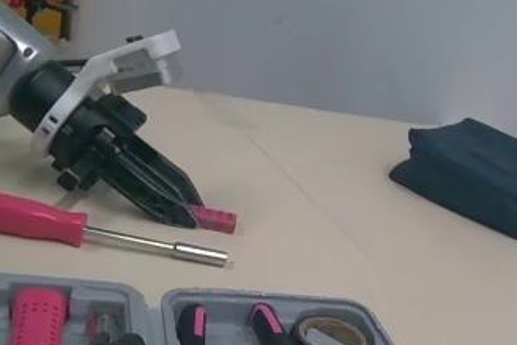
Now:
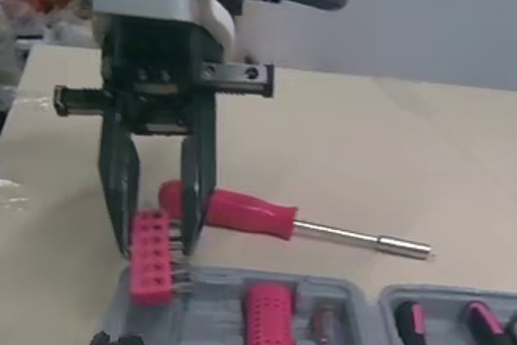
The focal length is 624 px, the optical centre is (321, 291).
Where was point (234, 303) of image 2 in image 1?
[0, 309]
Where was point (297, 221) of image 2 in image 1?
[86, 227]
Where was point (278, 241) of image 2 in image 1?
[65, 248]
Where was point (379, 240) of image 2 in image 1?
[175, 247]
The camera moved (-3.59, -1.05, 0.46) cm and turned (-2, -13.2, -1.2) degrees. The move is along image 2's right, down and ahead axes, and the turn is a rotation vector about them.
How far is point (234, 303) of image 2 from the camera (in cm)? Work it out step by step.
Match in image 1: (0, 309)
Lens distortion: small
Without the rotation = (0, 309) rotated by (2, 13.2, 1.2) degrees = (165, 282)
Shift in x = 165 - 234 = -69 px
Pixels from centre = 165 - 321 = -156 px
Depth = (focal length × move right - pixels from centre × move ahead) / shift = (624 × (-3.59) - (-156) × 0.46) / (-69) = (-2240.16 - (-71.76)) / (-69) = -2168.4 / (-69) = 31.4 cm
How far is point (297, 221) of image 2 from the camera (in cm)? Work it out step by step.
Match in image 1: (86, 227)
Lens distortion: small
Without the rotation = (86, 227) rotated by (2, 13.2, 1.2) degrees = (240, 206)
Shift in x = 240 - 297 = -57 px
Pixels from centre = 240 - 321 = -81 px
Depth = (focal length × move right - pixels from centre × move ahead) / shift = (624 × (-3.59) - (-81) × 0.46) / (-57) = (-2240.16 - (-37.26)) / (-57) = -2202.9 / (-57) = 38.6 cm
